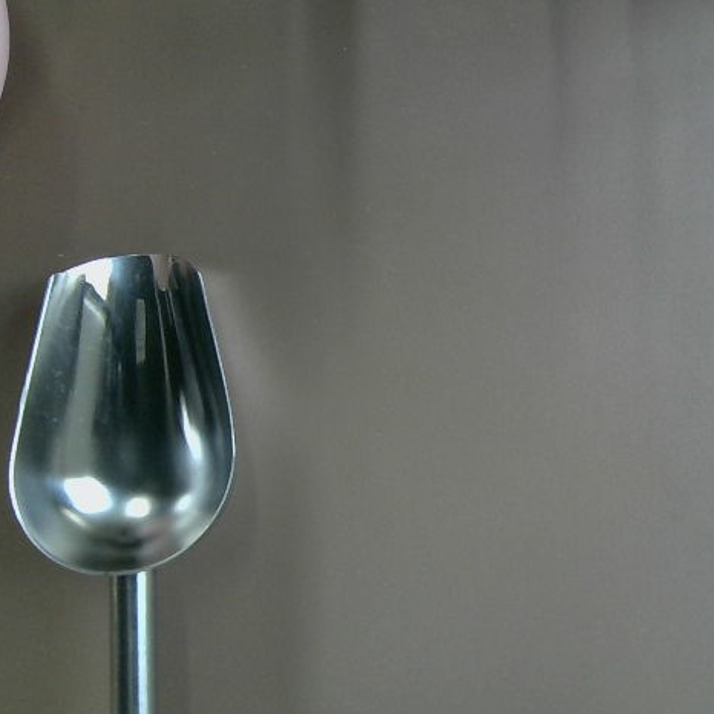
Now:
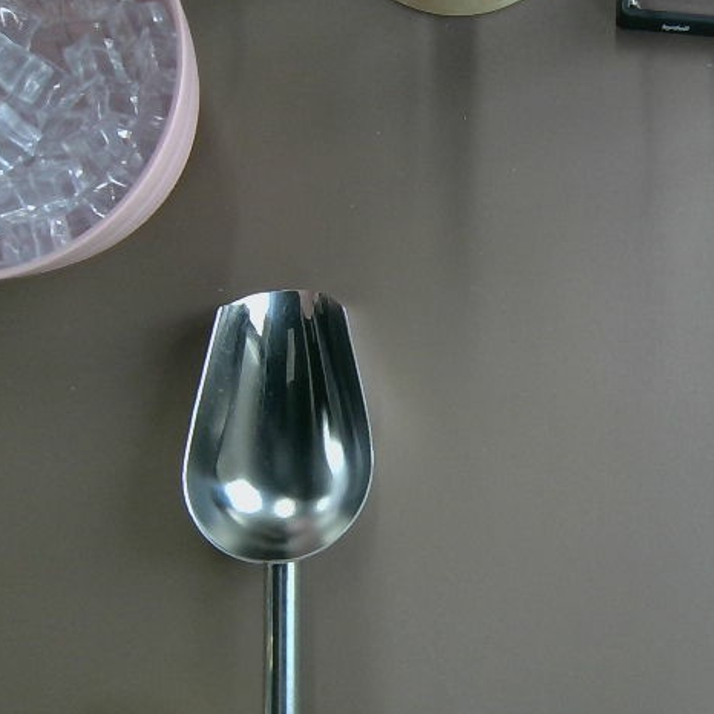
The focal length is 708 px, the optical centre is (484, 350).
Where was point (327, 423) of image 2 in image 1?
[185, 409]
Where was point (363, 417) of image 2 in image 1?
[224, 400]
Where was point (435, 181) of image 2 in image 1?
[312, 123]
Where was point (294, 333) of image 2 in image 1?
[145, 305]
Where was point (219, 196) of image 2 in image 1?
[54, 144]
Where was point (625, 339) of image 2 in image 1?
[536, 304]
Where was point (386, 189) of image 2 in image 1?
[254, 133]
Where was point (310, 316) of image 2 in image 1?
[164, 285]
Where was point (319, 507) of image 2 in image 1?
[179, 506]
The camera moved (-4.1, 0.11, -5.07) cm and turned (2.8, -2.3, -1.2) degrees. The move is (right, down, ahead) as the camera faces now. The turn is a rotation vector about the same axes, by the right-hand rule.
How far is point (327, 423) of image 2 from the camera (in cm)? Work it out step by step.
In image 1: (185, 409)
Lens distortion: small
Without the rotation = (185, 409) rotated by (-2.8, 2.3, 1.2) degrees = (215, 437)
Disparity in x = 215 - 327 = -112 px
Pixels from centre = 215 - 484 = -269 px
Depth = (focal length * move right - pixels from centre * move ahead) / disparity = (708 * (-4.1) - (-269) * (-5.07)) / (-112) = (-2902.8 - 1363.83) / (-112) = -4266.63 / (-112) = 38.1 cm
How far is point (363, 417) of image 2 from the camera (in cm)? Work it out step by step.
In image 1: (224, 400)
Lens distortion: small
Without the rotation = (224, 400) rotated by (-2.8, 2.3, 1.2) degrees = (253, 429)
Disparity in x = 253 - 363 = -110 px
Pixels from centre = 253 - 484 = -231 px
Depth = (focal length * move right - pixels from centre * move ahead) / disparity = (708 * (-4.1) - (-231) * (-5.07)) / (-110) = (-2902.8 - 1171.17) / (-110) = -4073.97 / (-110) = 37.0 cm
